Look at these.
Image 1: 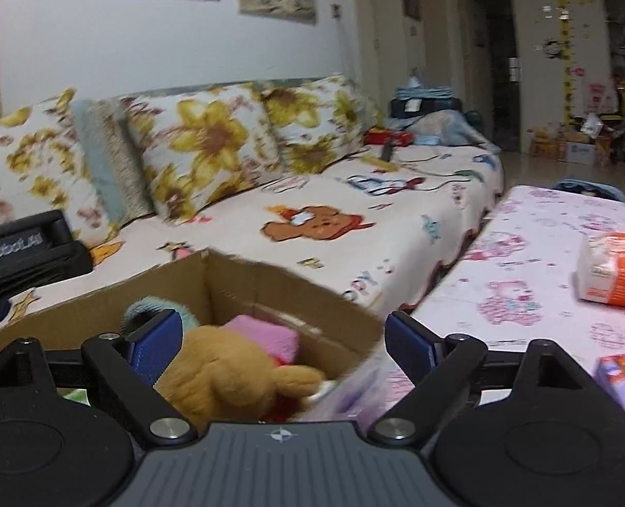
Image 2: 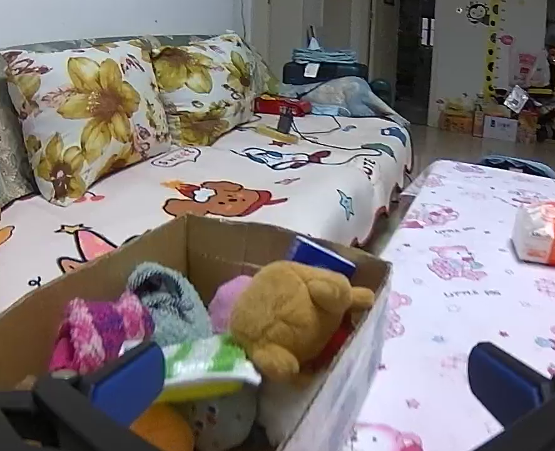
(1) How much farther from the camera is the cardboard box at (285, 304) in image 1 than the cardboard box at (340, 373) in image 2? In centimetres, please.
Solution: 7.4 cm
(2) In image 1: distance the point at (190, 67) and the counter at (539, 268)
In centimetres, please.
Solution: about 120.2 cm
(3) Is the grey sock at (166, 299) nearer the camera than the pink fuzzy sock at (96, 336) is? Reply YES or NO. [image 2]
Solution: NO
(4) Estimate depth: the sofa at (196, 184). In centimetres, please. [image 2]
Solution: about 106.0 cm
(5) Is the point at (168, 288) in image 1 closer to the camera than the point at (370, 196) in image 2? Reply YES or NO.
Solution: YES
